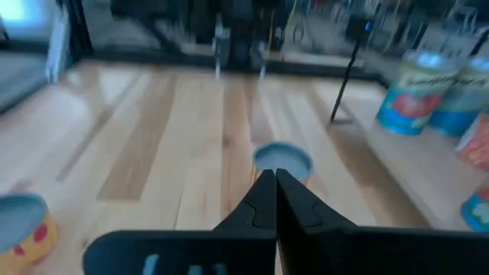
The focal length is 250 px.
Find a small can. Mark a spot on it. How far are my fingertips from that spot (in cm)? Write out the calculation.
Where the fingertips would meet: pixel (271, 180), depth ~ 10.9 cm
Small can: pixel (429, 72), depth ~ 31.5 cm
Forward = object depth - fingertip depth = 31.5 - 10.9 = 20.6 cm
Right of the fingertips ~ 22.2 cm
Down from the fingertips ~ -10.4 cm
Straight-line distance = sqrt(forward**2 + right**2 + down**2) = sqrt(20.6**2 + 22.2**2 + (-10.4)**2) = 32.0 cm
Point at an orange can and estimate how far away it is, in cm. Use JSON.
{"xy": [27, 228], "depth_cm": 19.8}
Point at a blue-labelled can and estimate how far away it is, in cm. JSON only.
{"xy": [466, 98], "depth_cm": 33.6}
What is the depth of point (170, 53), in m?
0.60
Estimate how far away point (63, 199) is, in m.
0.26
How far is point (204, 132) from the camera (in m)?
0.39
